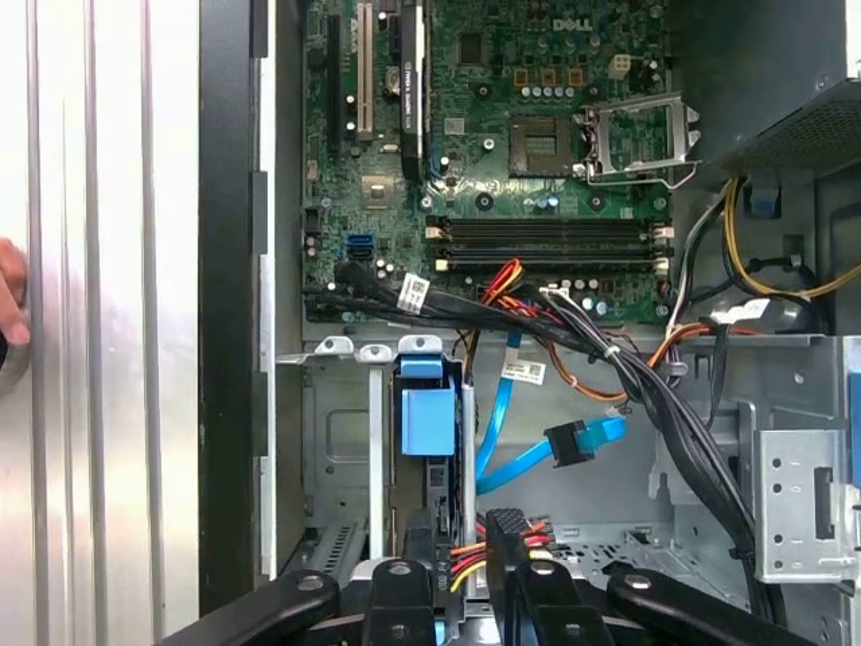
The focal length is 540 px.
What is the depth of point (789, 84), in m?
0.254
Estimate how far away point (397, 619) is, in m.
0.091
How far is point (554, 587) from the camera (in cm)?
10.7
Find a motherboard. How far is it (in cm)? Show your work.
Position in the image: (450, 144)
Opposite edges: (304, 162), (655, 162)
Apparent size = 655 - 304 = 351 px
Real size ~ 23.4 cm
Depth = focal length * real size / apparent size = 540 * 23.4 / 351 = 36.0 cm
